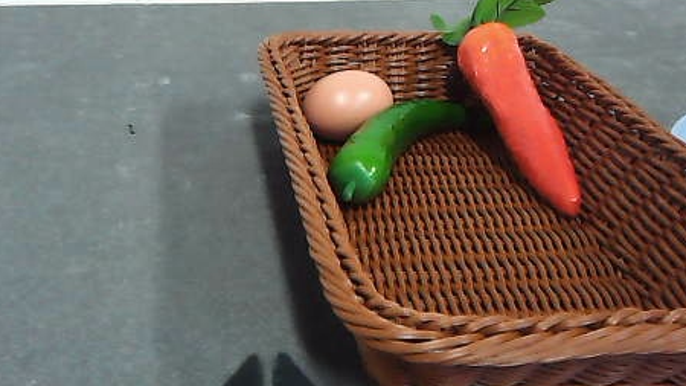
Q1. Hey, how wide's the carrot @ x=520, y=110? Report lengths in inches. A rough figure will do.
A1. 1 in

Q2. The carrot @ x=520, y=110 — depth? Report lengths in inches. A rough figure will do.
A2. 16 in

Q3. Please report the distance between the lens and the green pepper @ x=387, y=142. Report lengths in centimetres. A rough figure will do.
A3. 38 cm

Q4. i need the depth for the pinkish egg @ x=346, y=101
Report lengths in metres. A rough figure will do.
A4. 0.42 m

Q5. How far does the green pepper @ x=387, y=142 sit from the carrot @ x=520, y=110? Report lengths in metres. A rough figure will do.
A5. 0.08 m

